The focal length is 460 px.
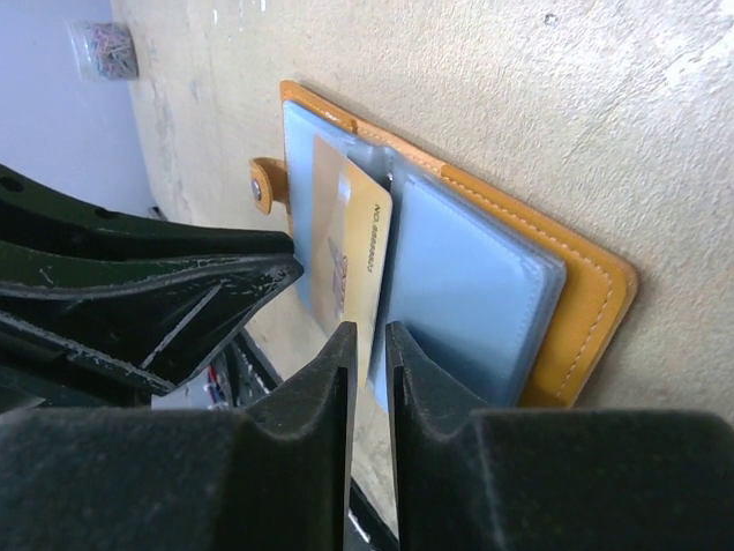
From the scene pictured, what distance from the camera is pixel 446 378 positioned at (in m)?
0.095

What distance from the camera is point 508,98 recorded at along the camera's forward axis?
10.4 centimetres

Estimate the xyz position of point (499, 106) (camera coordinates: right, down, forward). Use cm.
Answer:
(3.1, -4.0, 10.7)

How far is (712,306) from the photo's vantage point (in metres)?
0.078

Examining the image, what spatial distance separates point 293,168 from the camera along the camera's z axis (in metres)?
0.188

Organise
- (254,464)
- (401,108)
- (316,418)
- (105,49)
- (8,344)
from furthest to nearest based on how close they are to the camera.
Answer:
(105,49) > (8,344) > (401,108) > (316,418) > (254,464)

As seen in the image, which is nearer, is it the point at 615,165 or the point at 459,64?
the point at 615,165

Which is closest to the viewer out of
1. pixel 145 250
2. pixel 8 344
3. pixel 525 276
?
pixel 525 276

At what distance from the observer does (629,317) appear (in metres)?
0.092

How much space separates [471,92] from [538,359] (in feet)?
0.223

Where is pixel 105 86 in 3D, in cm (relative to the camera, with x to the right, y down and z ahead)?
(-34.1, -24.6, 59.3)

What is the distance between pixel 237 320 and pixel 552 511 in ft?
0.630

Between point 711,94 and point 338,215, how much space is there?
11.2 cm

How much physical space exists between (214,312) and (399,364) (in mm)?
123

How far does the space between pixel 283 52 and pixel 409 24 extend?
8.8cm

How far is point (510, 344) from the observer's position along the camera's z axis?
0.107 m

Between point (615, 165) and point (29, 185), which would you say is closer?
point (615, 165)

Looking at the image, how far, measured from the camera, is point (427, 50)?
0.122 metres

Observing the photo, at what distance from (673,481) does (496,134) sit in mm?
94

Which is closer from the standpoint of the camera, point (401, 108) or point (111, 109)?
point (401, 108)

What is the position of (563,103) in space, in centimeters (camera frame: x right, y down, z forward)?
(4.1, -3.6, 9.3)

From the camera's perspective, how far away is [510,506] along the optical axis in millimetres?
30

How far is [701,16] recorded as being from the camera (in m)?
0.070
